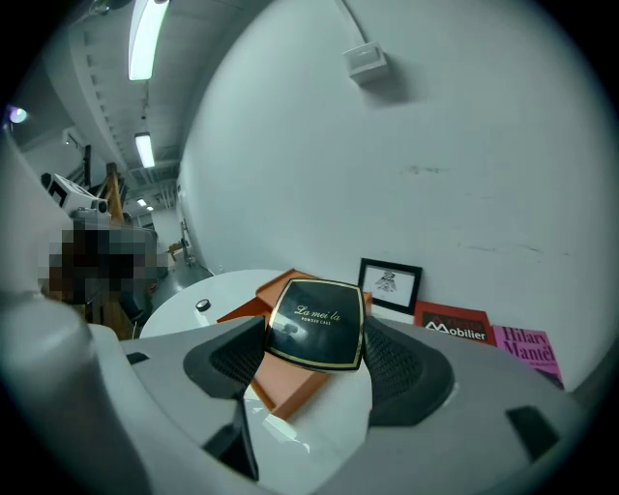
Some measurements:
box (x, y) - (290, 377)
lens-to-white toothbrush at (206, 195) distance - not visible
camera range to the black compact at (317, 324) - 8.8 cm
